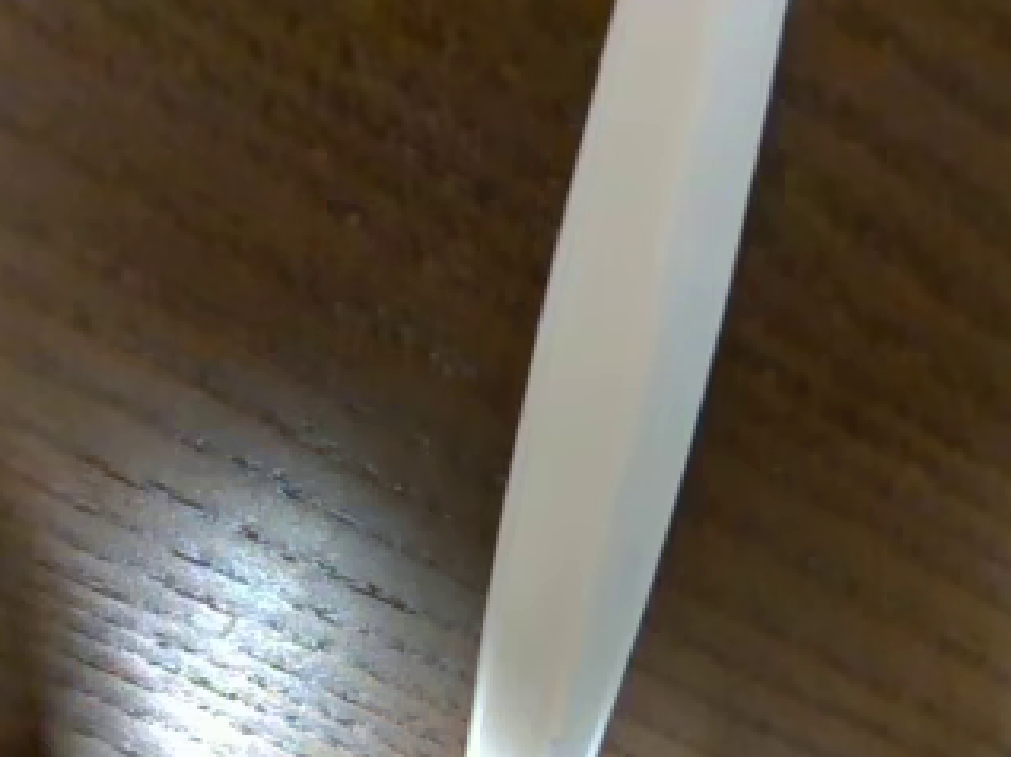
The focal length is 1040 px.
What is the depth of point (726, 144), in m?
0.06
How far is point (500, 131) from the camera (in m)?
0.06
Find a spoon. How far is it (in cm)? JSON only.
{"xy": [681, 93], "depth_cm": 6.0}
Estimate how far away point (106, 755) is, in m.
0.09
